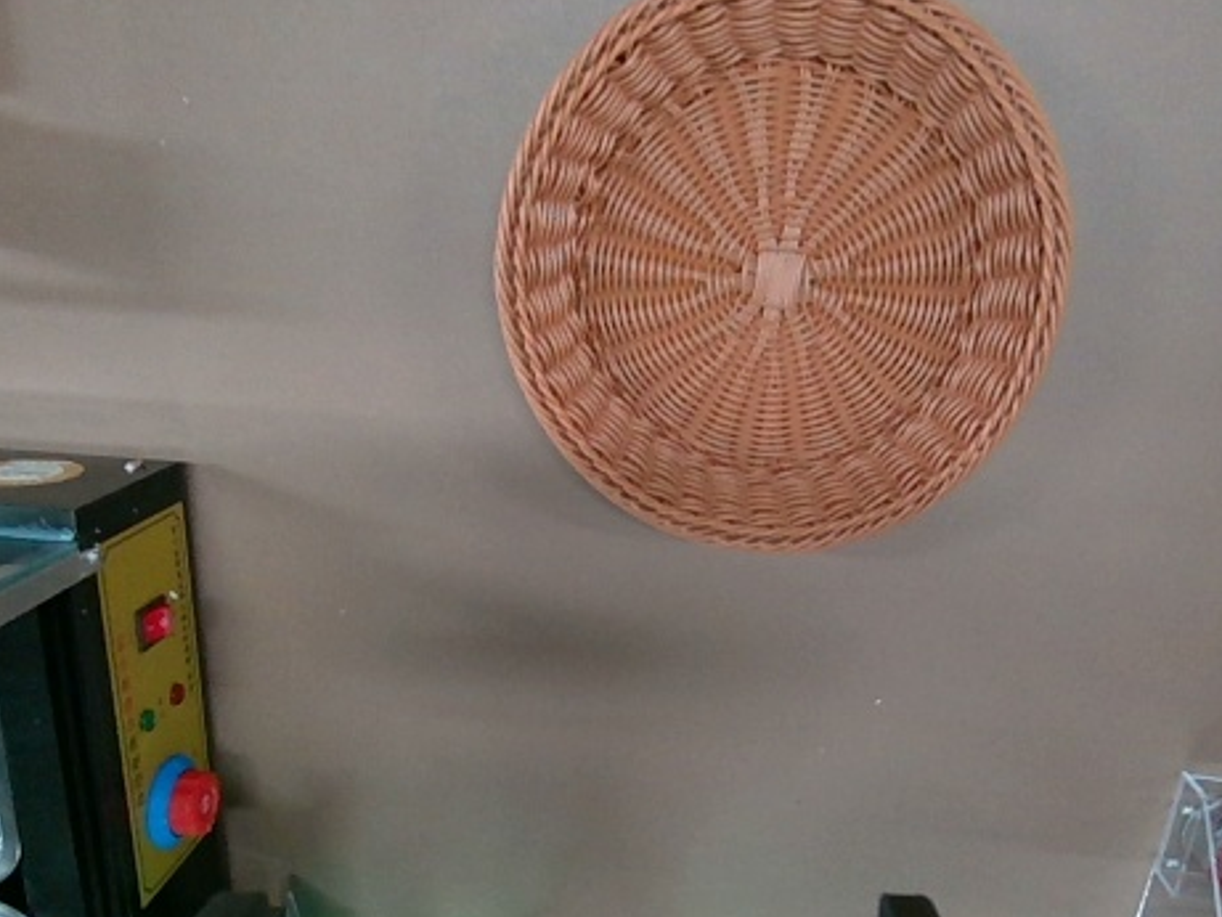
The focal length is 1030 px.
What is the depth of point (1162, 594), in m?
0.626
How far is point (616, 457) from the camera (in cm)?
57.3
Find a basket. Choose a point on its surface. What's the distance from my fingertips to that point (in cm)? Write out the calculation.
Where the fingertips would meet: pixel (582, 910), depth: about 16.3 cm
Basket: pixel (785, 221), depth: about 55.8 cm
Ahead = object depth - fingertip depth = 55.8 - 16.3 = 39.5 cm
Right of the fingertips: about 8.1 cm
Down from the fingertips: about -24.8 cm
Straight-line distance = sqrt(ahead^2 + right^2 + down^2) = sqrt(39.5^2 + 8.1^2 + (-24.8)^2) = 47.3 cm
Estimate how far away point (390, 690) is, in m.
0.679
